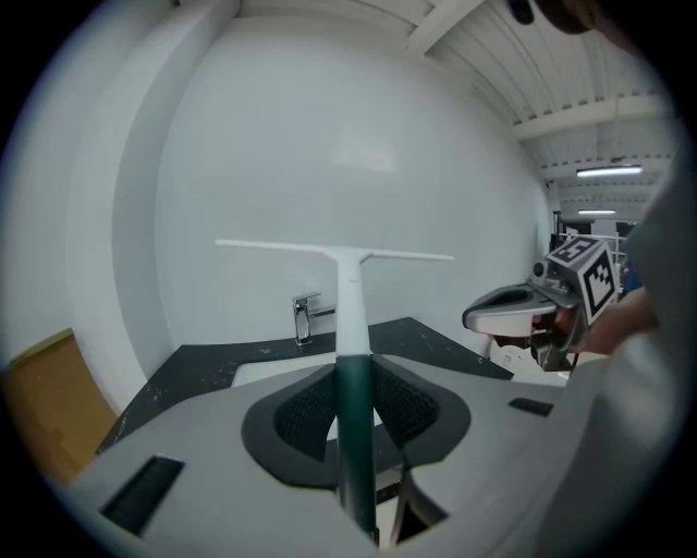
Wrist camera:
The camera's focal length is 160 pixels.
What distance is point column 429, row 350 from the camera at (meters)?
0.502 meters
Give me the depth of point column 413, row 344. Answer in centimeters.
54.6 centimeters
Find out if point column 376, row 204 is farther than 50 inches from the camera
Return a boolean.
false
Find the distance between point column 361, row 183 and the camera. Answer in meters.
0.606 meters
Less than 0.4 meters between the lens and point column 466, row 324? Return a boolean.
true
